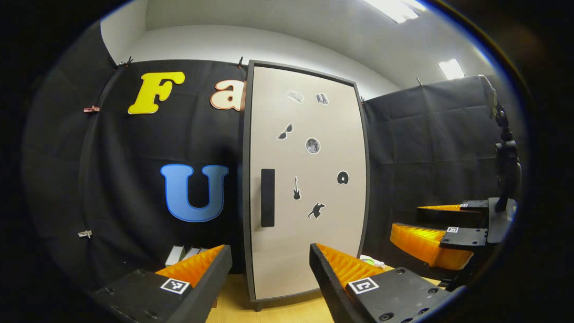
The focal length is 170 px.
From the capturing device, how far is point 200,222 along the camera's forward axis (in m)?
0.694

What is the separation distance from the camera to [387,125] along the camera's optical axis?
1177mm

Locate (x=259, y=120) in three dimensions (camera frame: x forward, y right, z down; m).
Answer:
(0.408, -0.067, -0.118)

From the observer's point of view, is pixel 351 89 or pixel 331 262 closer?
pixel 331 262

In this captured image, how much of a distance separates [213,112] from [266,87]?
49.8cm

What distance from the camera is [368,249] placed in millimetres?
1158

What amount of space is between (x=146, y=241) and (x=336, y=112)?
1.039 m

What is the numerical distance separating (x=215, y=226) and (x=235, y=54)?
1233 millimetres

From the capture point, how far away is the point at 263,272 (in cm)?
36.3

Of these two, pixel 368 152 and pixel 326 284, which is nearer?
pixel 326 284

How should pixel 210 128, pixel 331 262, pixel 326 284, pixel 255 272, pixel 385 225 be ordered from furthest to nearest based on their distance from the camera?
pixel 385 225 → pixel 210 128 → pixel 255 272 → pixel 331 262 → pixel 326 284

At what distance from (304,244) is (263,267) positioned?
133 mm

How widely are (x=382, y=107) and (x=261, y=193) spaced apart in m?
1.366

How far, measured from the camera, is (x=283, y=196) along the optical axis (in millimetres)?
399

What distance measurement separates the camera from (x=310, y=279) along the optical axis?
15.76 inches

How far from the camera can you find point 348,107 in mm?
498

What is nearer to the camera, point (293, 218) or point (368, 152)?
point (293, 218)

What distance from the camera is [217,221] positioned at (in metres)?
0.743

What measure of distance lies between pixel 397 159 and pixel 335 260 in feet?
4.254

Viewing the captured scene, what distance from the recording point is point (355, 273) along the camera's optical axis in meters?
0.083

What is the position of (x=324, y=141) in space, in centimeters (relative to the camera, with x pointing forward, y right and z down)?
(45.1, 10.3, -6.2)

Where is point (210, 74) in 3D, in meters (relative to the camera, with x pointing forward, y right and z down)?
(0.799, -0.433, -0.593)

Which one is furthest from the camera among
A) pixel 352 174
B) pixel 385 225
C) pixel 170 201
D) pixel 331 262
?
pixel 385 225
